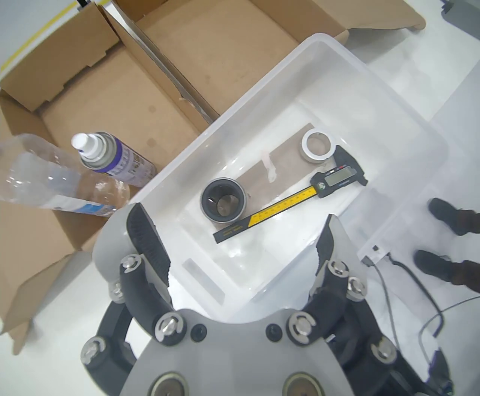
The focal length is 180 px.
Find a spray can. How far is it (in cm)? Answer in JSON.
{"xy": [102, 153], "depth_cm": 17.7}
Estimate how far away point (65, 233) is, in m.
0.21
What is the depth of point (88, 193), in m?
0.20
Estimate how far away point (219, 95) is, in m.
0.29
